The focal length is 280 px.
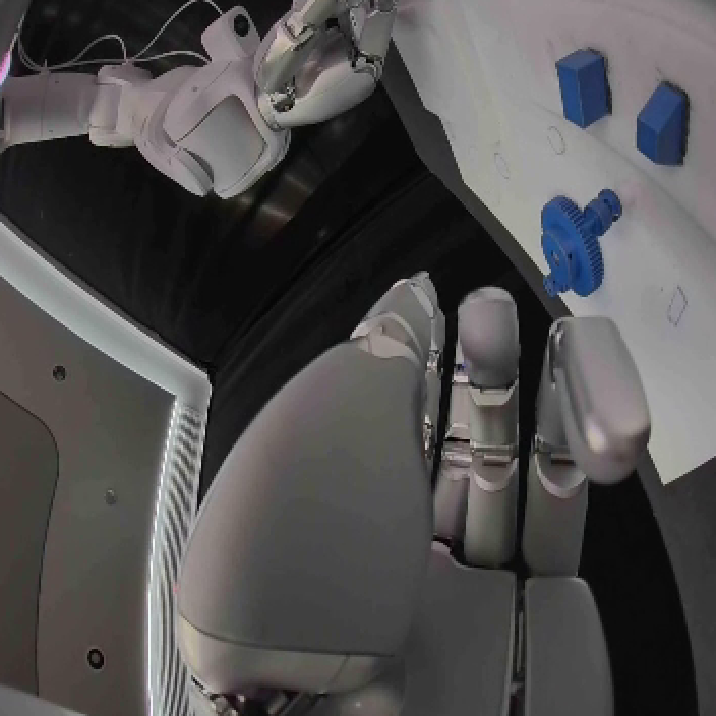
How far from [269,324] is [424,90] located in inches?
42.22

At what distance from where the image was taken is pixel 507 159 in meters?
0.193

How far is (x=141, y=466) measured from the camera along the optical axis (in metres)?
1.076

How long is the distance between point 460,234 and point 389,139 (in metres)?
0.441

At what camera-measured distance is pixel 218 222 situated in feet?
3.287

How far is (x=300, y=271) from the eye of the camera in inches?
46.29

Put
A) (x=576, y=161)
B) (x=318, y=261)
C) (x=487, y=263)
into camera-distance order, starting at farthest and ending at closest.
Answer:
1. (x=318, y=261)
2. (x=487, y=263)
3. (x=576, y=161)

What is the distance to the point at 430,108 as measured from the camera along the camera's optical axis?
0.907ft

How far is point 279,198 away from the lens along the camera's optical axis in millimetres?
986

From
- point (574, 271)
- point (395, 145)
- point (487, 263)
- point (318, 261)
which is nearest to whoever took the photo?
point (574, 271)

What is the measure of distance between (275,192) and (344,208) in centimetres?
27.1

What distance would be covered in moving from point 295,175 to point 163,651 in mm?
1832

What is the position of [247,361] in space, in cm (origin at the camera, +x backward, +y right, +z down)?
(-124.8, -52.1, 0.7)

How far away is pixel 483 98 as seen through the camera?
169mm

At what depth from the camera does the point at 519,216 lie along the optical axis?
23.2 cm

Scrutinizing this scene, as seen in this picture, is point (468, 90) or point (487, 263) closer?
point (468, 90)

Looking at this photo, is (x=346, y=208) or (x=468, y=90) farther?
(x=346, y=208)

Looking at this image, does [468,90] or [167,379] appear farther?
[167,379]

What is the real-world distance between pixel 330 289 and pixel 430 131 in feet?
2.175

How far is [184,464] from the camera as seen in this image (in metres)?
1.236

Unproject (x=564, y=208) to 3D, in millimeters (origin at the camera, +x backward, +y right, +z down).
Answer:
(-142, 133, -81)

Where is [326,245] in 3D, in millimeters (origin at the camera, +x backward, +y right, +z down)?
(-1107, -130, -371)

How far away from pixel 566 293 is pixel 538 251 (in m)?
0.044
